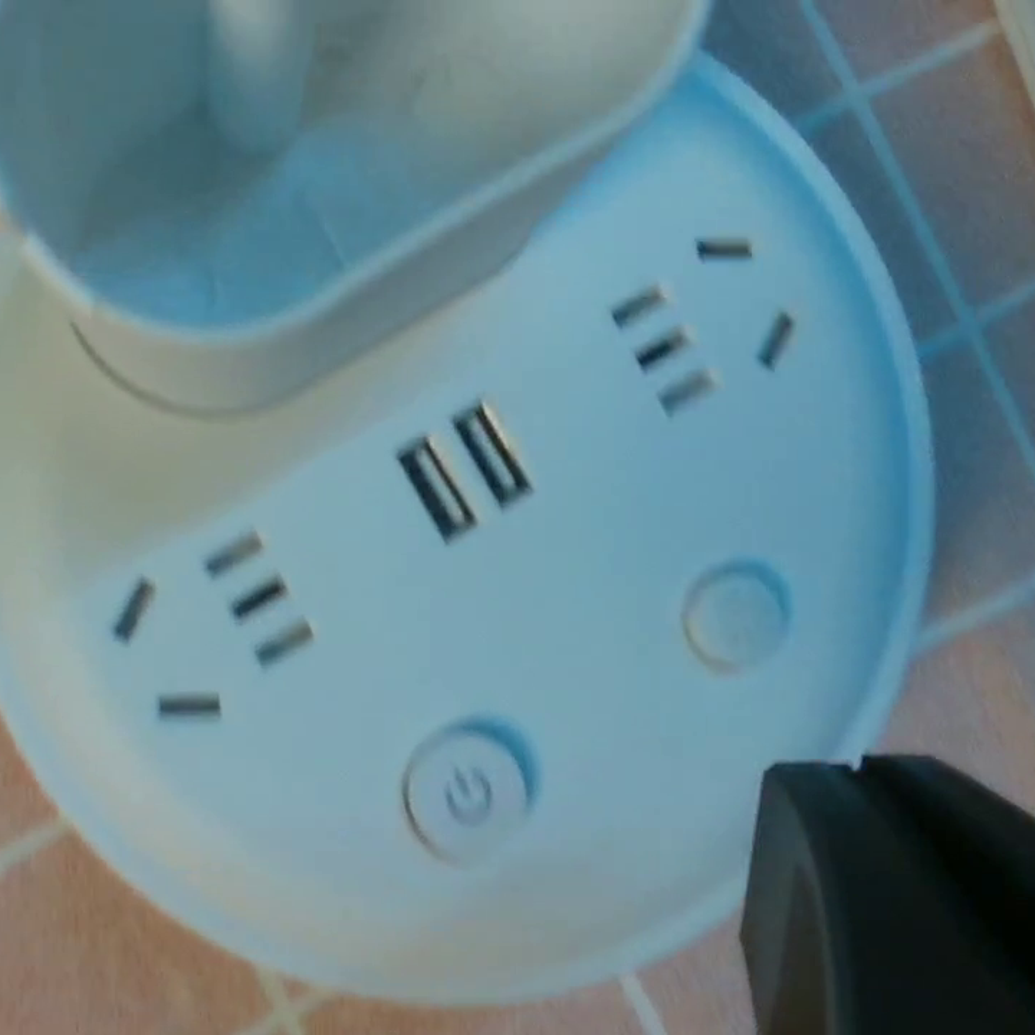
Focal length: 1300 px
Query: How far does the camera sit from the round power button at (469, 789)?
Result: Maybe 163 mm.
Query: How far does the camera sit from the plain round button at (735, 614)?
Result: Maybe 171 mm.
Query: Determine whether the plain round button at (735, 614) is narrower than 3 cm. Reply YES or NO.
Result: YES
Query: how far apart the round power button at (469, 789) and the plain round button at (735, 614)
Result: Around 42 mm.
